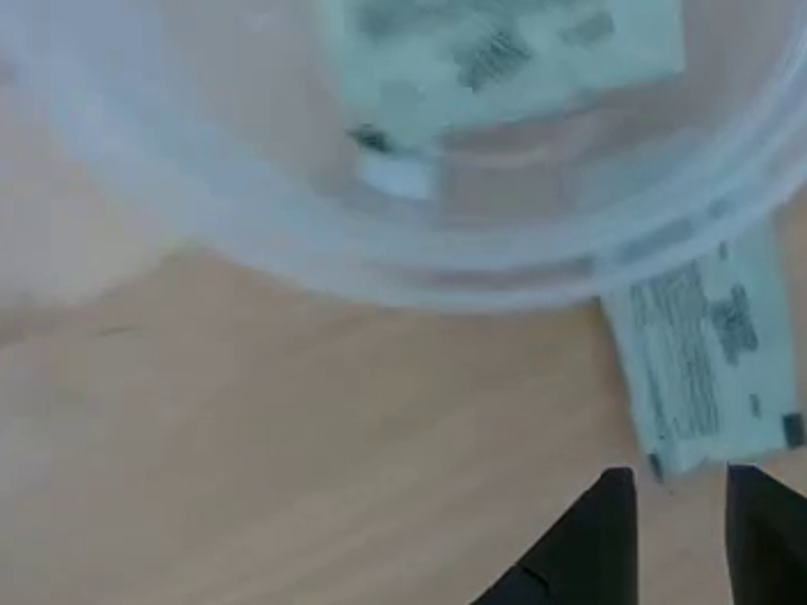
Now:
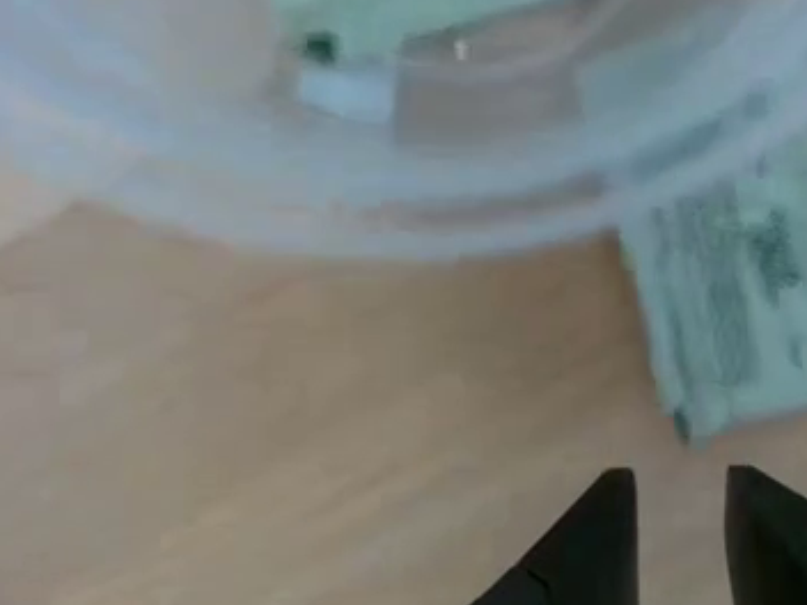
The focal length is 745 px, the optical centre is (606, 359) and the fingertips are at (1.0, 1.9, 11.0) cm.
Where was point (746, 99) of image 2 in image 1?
[710, 204]
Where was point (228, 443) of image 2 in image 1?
[261, 475]
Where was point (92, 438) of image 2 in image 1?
[151, 465]
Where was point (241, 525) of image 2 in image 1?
[265, 549]
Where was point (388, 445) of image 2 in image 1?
[394, 483]
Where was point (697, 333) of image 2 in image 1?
[670, 388]
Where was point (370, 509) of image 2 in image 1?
[375, 540]
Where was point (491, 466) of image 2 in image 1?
[481, 502]
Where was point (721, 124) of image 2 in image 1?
[690, 221]
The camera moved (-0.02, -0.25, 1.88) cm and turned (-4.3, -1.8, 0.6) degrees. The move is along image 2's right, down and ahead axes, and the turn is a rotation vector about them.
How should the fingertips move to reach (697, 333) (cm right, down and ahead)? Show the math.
In image 1: (670, 388)
Lens distortion: small
With the camera's turn undone = (670, 388) rotated by (4.3, 1.8, -0.6) degrees = (694, 331)
Shift in x = 694 - 697 = -3 px, too small to triangulate
Depth by eye: about 11.8 cm
Right of the camera = (x - centre x) * depth / focal length = (697 - 606) * 11.8 / 745 = 1.4 cm
Down from the camera = (y - centre y) * depth / focal length = (333 - 359) * 11.8 / 745 = -0.4 cm
From the fingertips = (right, down, depth) - fingertips = (1.4, -0.4, 11.8) - (1.0, 1.9, 11.0) = (0.4, -2.3, 0.8) cm
Between the fingers? no
